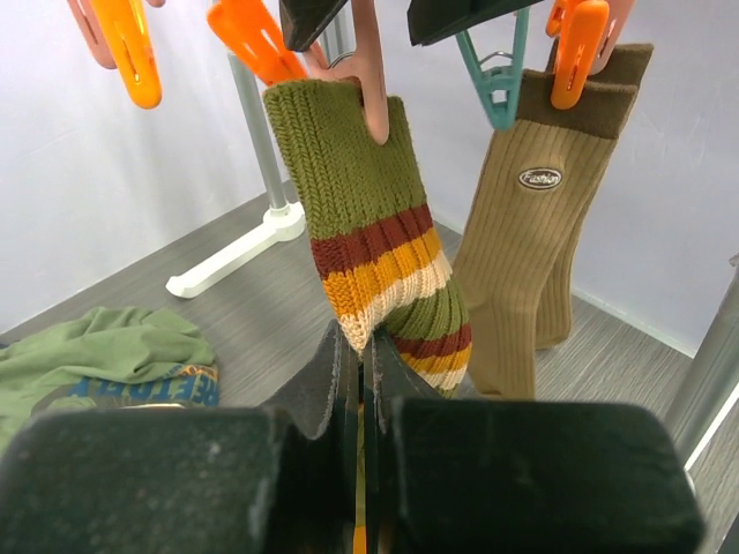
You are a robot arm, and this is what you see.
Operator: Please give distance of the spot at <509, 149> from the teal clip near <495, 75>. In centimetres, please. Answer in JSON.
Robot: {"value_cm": 5}
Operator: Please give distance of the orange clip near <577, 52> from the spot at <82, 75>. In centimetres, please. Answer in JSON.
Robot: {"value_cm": 54}
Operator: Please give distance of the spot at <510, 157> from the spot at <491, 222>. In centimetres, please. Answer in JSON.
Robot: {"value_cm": 5}
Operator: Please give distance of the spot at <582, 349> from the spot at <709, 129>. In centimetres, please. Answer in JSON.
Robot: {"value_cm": 23}
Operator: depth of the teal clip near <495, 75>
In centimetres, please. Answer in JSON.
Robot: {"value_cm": 22}
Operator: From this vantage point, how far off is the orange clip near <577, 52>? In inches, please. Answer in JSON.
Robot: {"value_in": 8}
